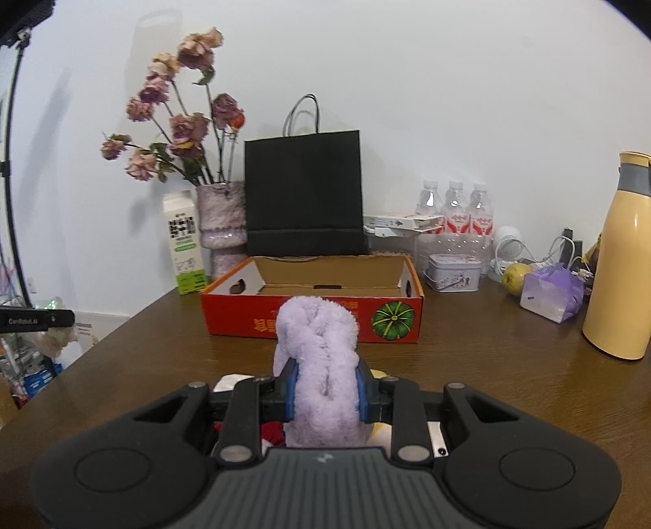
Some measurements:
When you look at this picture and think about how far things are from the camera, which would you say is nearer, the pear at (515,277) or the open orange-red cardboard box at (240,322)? The open orange-red cardboard box is closer.
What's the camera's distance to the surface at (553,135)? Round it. 54 cm, roughly.
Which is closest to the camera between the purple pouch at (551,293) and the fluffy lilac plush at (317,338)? The fluffy lilac plush.
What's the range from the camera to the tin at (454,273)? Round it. I'd say 58 cm.
